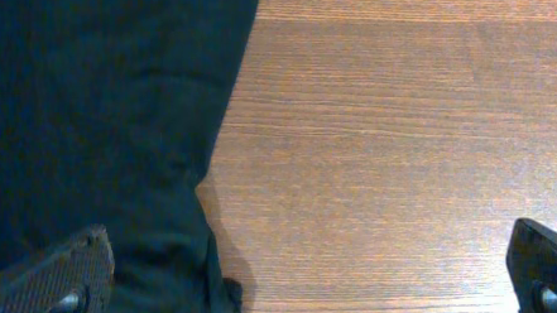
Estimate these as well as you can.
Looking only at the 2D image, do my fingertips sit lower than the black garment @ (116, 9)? yes
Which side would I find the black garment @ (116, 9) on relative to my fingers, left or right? left
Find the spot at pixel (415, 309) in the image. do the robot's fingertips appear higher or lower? higher
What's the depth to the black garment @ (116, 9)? ~37 centimeters
